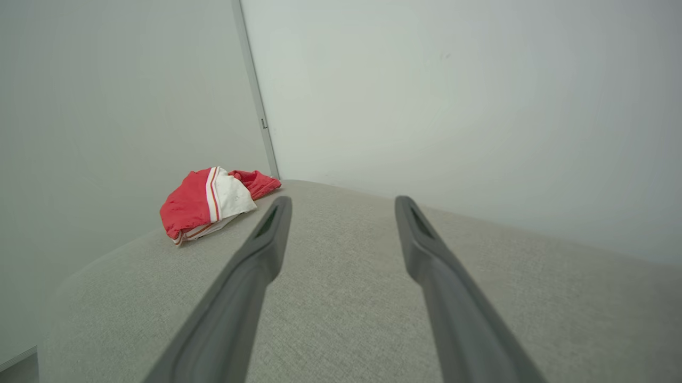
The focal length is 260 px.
> Can you tell me which is farther away, the shirt @ [205, 205] or the surface at [450, 309]?
shirt @ [205, 205]
> Can you tell me which is farther away, the surface at [210, 68] or the surface at [58, 103]?
surface at [210, 68]
> Can you tell me which is farther away, the surface at [341, 175] or the surface at [435, 213]?
surface at [341, 175]
> For this image, determine the depth of the surface at [629, 166]. (in cm) Number only.
39.6
> Please give distance of the surface at [210, 68] from the shirt @ [205, 205]. (in cm) Number only.
57.2
> Can you measure the surface at [58, 103] to the surface at [629, 166]? (in cm) Number only.
113.6
> What distance is the surface at [222, 181] from the camera at? (in cm) Number only.
50.1
